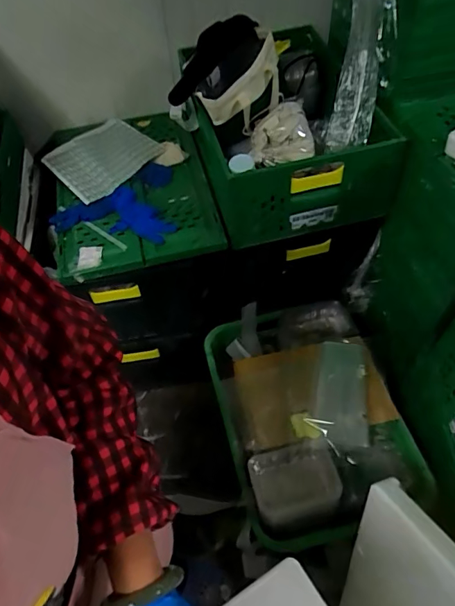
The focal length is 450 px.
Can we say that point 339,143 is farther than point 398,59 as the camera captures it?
Yes

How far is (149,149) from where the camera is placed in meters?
1.082

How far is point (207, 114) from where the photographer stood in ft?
2.837

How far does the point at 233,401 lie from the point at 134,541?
2.057 feet

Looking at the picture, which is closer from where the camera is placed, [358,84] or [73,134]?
[358,84]

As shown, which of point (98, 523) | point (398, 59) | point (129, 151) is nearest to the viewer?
point (98, 523)

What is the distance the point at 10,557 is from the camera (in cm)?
24.6

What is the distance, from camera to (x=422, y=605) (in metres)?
0.711

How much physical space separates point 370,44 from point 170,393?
3.112 ft

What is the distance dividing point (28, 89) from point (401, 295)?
1064 millimetres

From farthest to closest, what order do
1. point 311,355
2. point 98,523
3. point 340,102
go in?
point 311,355 → point 340,102 → point 98,523

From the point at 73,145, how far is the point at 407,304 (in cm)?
89.7

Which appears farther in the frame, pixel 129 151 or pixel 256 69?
pixel 129 151

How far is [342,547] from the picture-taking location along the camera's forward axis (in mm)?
1060

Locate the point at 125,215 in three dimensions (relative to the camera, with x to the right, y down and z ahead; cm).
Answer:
(-22.4, -19.2, 99.8)

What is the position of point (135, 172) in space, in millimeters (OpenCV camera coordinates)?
(-218, -310, 1074)

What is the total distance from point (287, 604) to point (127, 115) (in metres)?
1.128

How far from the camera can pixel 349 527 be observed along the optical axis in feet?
2.930

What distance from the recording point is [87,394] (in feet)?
1.313

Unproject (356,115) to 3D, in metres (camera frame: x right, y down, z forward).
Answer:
(0.247, -0.359, 0.866)

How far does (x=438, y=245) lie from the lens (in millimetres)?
856

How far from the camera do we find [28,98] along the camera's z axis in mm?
1179

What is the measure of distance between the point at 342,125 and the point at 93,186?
0.581 meters
